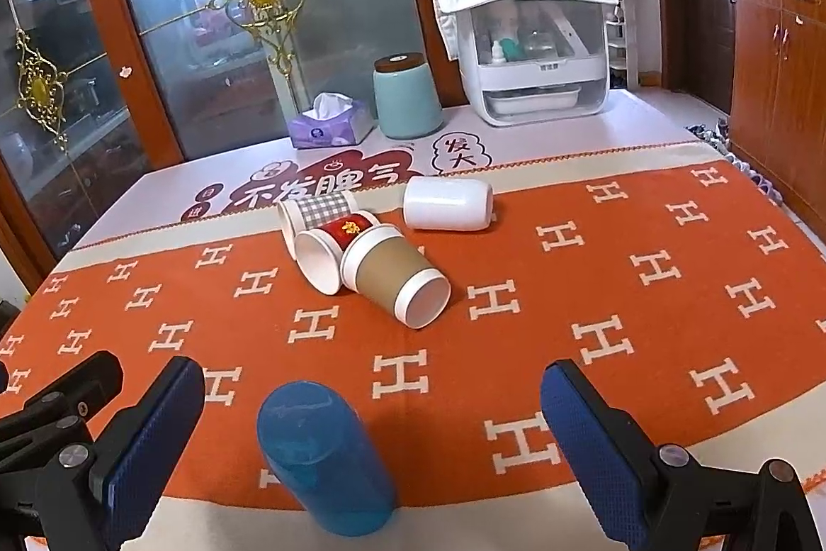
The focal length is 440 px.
Q1. In a camera frame with z pointing forward, is the z-offset from the blue cup seen at (324, 459) to the red paper cup seen at (335, 242) negative or positive?
A1. positive

Q2. If this photo were converted to a disparity image with closer points shown lighter, which would be darker, the brown paper cup seen at (395, 274) or the blue cup seen at (324, 459)?
A2. the brown paper cup

Q3. When the wrist drifts left in the image from above the checked paper cup seen at (315, 210), is it going toward or away from the white cup seen at (446, 203)?
A3. away from

